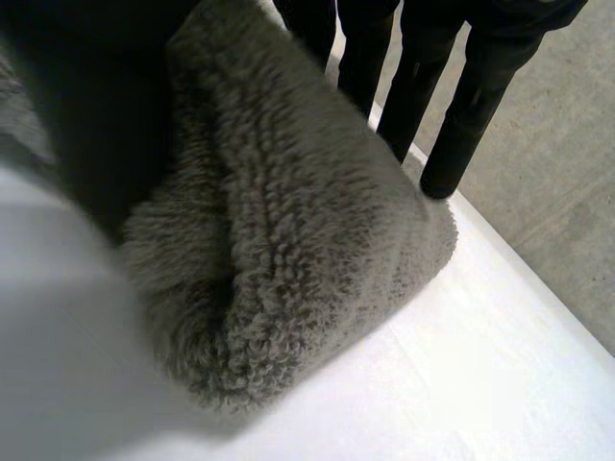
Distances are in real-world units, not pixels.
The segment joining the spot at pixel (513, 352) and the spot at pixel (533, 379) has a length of 0.020 meters.
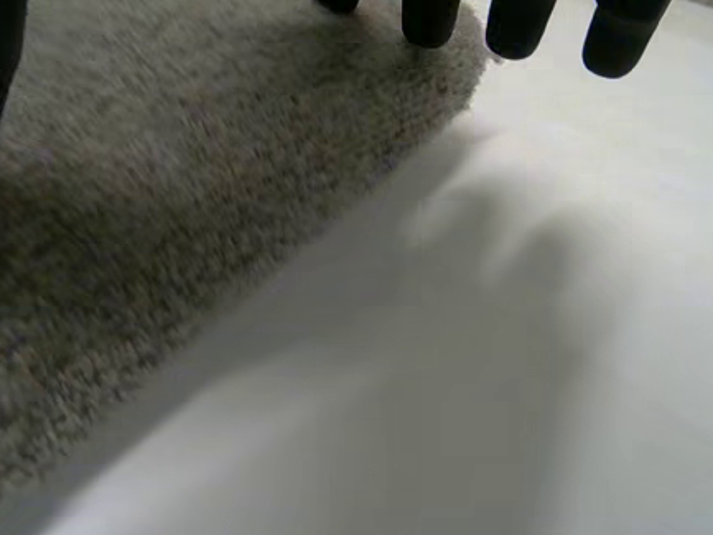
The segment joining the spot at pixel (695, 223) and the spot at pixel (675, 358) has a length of 0.080 meters.
